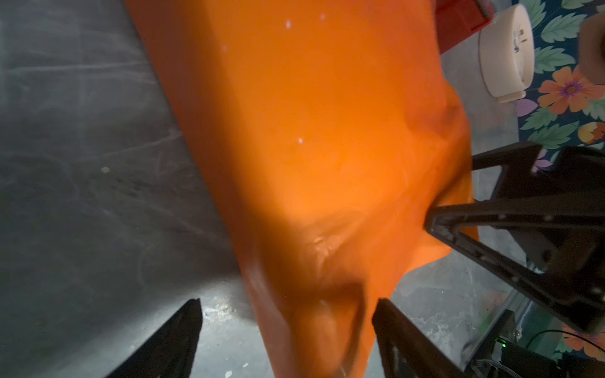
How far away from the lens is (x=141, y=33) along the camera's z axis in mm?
98

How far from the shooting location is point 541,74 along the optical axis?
1.494 ft

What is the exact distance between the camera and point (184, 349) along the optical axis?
0.08m

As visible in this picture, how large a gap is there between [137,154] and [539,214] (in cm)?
18.6

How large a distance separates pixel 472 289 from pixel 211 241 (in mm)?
368

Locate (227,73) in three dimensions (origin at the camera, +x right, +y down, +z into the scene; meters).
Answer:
(-0.016, -0.027, 0.052)

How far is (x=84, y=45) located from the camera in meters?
0.09

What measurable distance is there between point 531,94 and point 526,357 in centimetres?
49.8

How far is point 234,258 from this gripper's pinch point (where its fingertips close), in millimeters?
48

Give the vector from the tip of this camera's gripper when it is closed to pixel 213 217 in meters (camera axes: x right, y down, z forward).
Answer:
(-0.043, -0.038, 0.025)

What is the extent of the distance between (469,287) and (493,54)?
331mm

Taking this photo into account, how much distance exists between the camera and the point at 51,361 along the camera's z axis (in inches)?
3.45

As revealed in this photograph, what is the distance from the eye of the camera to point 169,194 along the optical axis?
0.11 metres

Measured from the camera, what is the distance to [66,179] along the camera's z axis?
0.09 m

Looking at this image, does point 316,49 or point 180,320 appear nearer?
point 316,49

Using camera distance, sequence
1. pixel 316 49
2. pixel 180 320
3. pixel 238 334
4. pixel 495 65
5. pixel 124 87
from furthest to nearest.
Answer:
pixel 495 65 → pixel 238 334 → pixel 124 87 → pixel 180 320 → pixel 316 49

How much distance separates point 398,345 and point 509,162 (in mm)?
151

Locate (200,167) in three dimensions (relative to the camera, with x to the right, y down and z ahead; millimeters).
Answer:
(-48, -12, 111)

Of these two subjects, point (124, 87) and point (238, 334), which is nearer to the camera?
point (124, 87)

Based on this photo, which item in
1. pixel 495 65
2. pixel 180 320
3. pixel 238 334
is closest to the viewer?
pixel 180 320

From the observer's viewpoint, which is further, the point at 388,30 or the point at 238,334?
the point at 238,334

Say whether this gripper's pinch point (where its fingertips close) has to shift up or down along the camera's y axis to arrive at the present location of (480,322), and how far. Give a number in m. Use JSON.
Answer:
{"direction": "down", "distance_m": 0.135}

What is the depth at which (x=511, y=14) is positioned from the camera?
31.4 cm

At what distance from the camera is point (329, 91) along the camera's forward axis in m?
0.06

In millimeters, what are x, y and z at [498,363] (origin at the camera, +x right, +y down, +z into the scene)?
(306, 236, 310)

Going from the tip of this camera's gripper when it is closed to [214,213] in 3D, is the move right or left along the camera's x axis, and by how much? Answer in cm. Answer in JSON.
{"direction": "left", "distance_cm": 4.3}

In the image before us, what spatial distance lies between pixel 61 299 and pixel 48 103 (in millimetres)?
77
